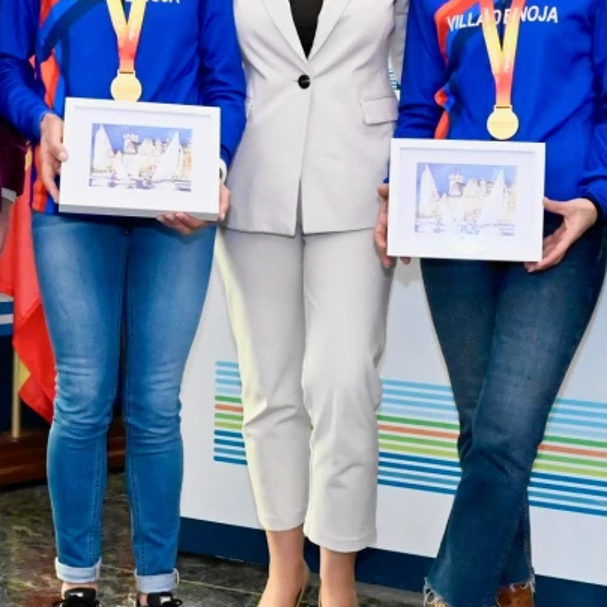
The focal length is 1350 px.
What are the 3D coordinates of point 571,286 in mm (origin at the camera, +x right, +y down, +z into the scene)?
(464, -30, 2333)

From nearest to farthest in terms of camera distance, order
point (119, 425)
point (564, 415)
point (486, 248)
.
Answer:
1. point (486, 248)
2. point (564, 415)
3. point (119, 425)

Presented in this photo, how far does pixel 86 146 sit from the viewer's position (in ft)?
7.62

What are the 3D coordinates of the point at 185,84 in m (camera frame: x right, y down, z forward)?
(-0.22, -0.40, 2.45)

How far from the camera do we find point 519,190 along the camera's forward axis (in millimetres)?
2260

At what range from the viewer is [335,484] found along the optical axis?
8.54ft

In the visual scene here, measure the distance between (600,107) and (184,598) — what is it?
1.46 metres

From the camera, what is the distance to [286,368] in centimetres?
264

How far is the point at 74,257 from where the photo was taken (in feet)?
7.92

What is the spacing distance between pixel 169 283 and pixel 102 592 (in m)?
0.97

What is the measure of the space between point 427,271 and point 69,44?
76 centimetres

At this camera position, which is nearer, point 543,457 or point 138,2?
point 138,2

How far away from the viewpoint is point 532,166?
226 centimetres

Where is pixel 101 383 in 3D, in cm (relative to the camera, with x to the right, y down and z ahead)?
(-37, 14, 247)

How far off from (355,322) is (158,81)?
1.88 feet

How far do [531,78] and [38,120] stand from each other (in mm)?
870

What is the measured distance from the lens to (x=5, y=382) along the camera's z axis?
4.61 meters

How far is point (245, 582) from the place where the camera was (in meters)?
3.20

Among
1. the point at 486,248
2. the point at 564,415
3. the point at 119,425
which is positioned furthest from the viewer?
the point at 119,425

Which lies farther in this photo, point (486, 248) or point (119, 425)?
point (119, 425)

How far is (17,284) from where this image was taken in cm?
399

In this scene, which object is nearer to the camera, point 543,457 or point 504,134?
point 504,134

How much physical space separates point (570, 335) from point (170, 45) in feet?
2.88
